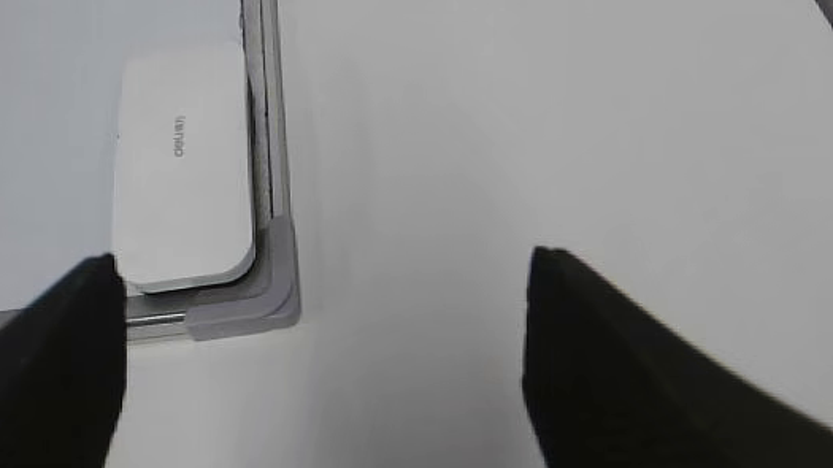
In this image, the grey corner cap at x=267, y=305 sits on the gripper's left.
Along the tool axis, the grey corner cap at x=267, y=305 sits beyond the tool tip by 17.8 centimeters.
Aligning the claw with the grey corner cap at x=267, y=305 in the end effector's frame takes 2.1 centimeters left and 13.0 centimeters down.
